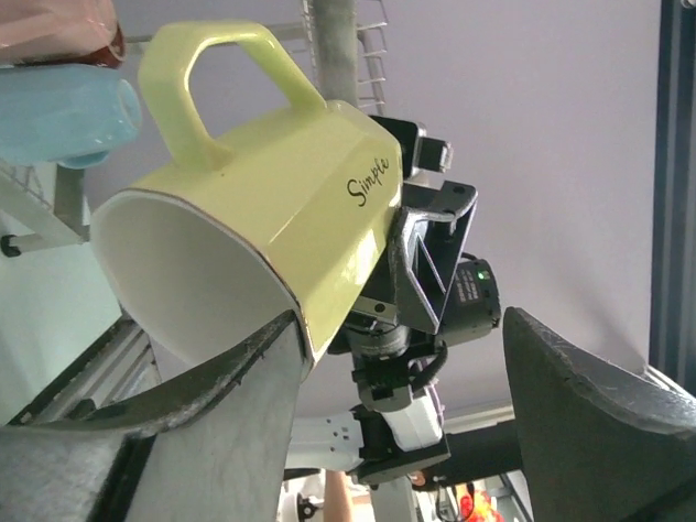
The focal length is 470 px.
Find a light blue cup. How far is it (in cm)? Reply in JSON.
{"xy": [55, 113], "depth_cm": 40.3}
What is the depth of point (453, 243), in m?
0.271
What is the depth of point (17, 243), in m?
0.479
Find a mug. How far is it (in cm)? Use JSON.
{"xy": [240, 238], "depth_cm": 12.6}
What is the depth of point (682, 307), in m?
2.456
